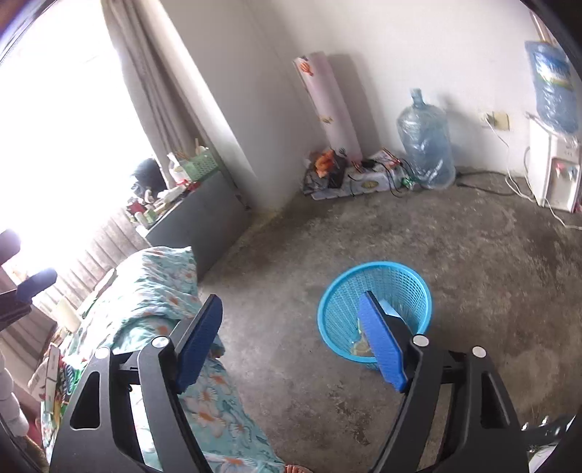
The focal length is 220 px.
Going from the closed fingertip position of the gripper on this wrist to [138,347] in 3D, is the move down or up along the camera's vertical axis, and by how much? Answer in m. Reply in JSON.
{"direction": "down", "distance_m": 0.106}

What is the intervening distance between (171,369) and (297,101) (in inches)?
64.01

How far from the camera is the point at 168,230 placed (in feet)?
3.404

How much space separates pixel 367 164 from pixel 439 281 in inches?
31.14

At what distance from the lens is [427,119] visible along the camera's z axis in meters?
0.755

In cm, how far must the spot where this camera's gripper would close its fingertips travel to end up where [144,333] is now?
25.7

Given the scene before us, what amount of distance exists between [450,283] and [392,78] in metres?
1.047

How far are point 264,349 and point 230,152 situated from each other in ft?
3.510

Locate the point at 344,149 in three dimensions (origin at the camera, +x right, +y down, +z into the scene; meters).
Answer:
(0.324, -0.528, 1.195)

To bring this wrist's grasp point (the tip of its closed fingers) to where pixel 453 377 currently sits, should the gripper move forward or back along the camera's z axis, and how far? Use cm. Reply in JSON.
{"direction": "back", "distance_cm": 7.6}

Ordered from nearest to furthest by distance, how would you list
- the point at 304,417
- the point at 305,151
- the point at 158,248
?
the point at 304,417, the point at 158,248, the point at 305,151

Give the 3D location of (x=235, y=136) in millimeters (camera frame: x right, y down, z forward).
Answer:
(-290, -570, 1110)

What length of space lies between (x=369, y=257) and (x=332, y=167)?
530 millimetres

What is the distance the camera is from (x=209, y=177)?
1.169 m

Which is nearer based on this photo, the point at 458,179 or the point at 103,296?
the point at 103,296

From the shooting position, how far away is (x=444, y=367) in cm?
5.7

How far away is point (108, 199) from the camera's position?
1.724 m

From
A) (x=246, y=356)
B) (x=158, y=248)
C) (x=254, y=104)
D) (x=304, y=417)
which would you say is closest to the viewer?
(x=304, y=417)

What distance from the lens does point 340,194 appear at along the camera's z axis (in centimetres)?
120.2

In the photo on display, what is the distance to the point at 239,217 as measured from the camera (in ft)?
4.424

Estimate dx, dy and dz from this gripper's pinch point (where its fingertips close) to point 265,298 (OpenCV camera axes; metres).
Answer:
(-0.095, 0.202, 0.773)

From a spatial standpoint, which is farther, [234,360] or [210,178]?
[210,178]

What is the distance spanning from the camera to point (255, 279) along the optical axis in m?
1.015

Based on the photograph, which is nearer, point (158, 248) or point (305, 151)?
point (158, 248)

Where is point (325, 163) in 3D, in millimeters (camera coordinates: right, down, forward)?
(194, -408, 1124)

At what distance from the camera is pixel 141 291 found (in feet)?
1.122

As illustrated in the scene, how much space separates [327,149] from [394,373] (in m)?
1.503
